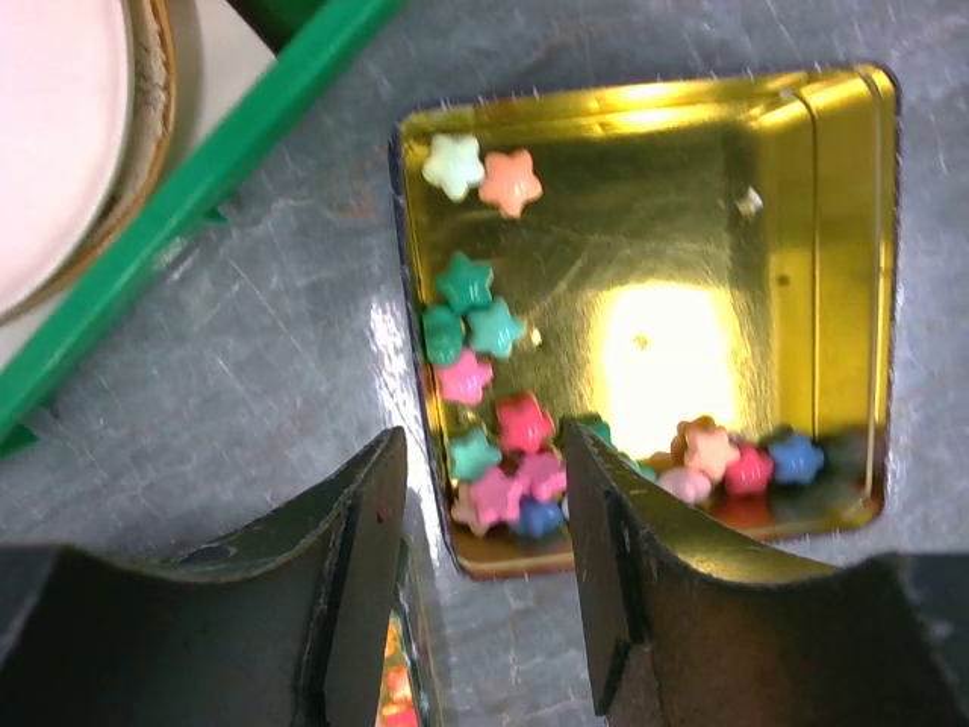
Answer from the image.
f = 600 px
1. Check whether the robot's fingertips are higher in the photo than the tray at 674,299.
no
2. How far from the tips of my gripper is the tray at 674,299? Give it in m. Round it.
0.14
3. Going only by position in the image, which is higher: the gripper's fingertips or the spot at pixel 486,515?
the gripper's fingertips
